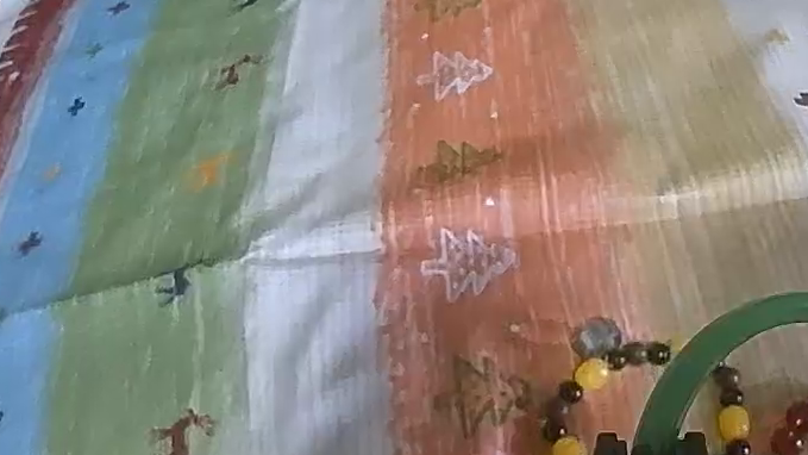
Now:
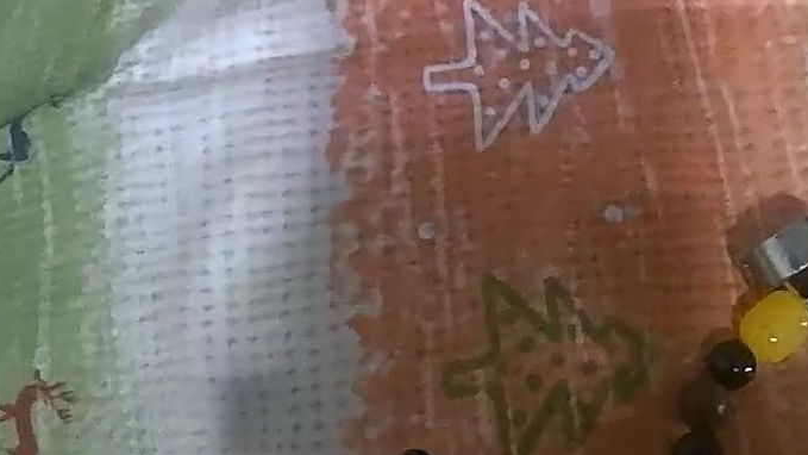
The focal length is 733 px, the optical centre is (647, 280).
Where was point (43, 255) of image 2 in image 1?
[196, 348]
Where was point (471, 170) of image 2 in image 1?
[445, 311]
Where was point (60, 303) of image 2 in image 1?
[209, 373]
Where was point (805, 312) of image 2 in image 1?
[605, 368]
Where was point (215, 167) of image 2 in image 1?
[311, 306]
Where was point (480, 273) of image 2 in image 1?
[451, 355]
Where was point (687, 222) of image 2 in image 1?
[550, 332]
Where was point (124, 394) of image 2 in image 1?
[254, 418]
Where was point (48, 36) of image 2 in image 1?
[182, 227]
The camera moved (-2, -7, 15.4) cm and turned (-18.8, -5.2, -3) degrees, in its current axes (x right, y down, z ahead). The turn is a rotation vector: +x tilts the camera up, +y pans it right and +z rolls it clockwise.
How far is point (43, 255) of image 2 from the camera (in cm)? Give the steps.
Match in image 1: (196, 348)
Lens distortion: too large to triangulate
Depth by eye ≈ 14.3 cm
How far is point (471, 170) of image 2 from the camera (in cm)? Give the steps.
Match in image 1: (445, 311)
Lens distortion: small
Without the rotation = (445, 311) rotated by (18.8, 5.2, 3) degrees = (514, 57)
Shift in y = 57 − 170 = -113 px
Pixels from centre = 57 − 280 = -223 px
Depth = (focal length × move down − pixels from centre × move ahead) / shift = (733 × (-7) − (-223) × 15.4) / (-113) = (-5131 − (-3434.2)) / (-113) = -1696.8 / (-113) = 15.0 cm
